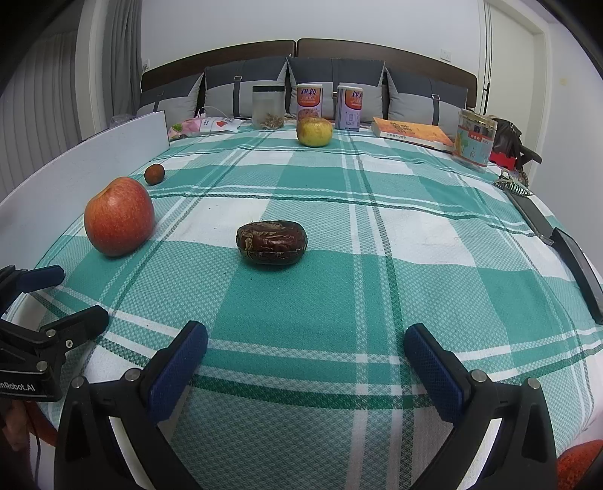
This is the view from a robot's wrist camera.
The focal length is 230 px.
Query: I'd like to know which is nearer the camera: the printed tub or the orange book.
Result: printed tub
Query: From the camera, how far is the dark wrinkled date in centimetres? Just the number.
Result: 13.0
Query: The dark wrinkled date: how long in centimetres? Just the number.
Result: 4.3
